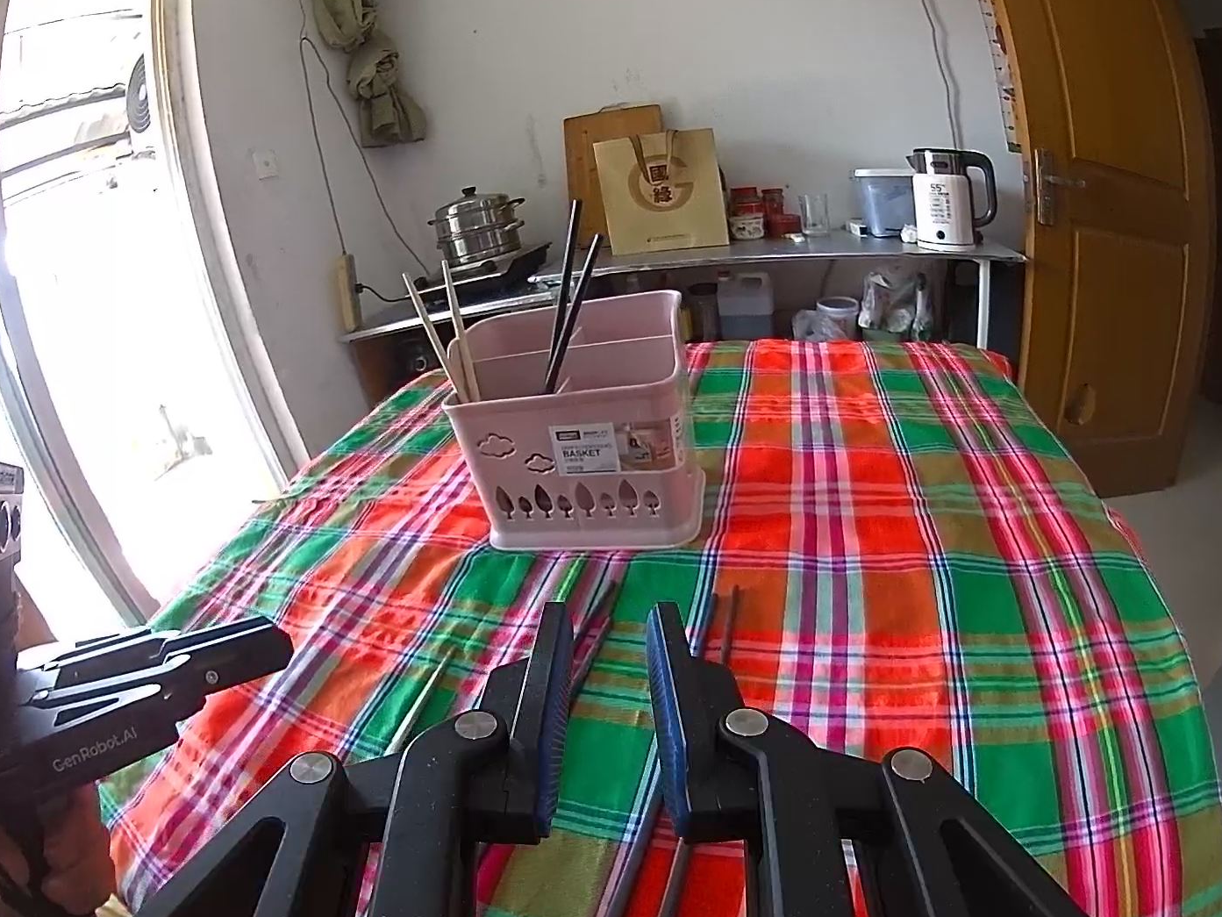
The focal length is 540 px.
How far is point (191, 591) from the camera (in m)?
0.385
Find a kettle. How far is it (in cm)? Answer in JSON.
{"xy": [947, 222], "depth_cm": 89.7}
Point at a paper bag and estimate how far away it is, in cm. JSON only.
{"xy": [660, 182], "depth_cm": 120.4}
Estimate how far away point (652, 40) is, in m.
1.193
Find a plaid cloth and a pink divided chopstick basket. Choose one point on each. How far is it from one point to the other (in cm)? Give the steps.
Plaid cloth: pixel (942, 591), depth ≈ 24.7 cm
Pink divided chopstick basket: pixel (591, 463), depth ≈ 31.9 cm
Offset across the image ≈ 20.2 cm
Depth offset = 31.9 - 24.7 = 7.2 cm
Straight-line distance = sqrt(offset across the image^2 + depth offset^2) = sqrt(20.2^2 + 7.2^2) = 21.4 cm
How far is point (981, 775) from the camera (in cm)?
16.0
